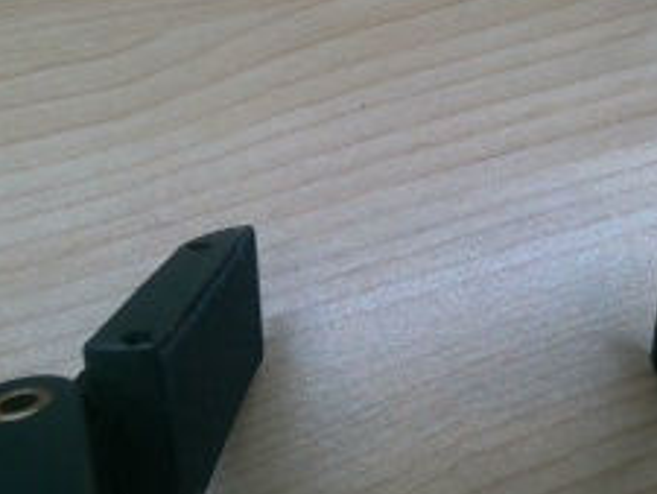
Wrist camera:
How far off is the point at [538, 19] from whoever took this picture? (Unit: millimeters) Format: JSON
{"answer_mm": 142}
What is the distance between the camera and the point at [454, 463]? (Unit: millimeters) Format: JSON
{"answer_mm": 99}
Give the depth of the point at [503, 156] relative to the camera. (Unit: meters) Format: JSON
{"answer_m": 0.126}
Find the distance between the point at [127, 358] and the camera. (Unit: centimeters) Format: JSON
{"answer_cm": 6.7}
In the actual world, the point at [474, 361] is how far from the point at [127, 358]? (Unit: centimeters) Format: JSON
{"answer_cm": 6.1}
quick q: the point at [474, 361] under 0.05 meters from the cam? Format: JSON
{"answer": false}
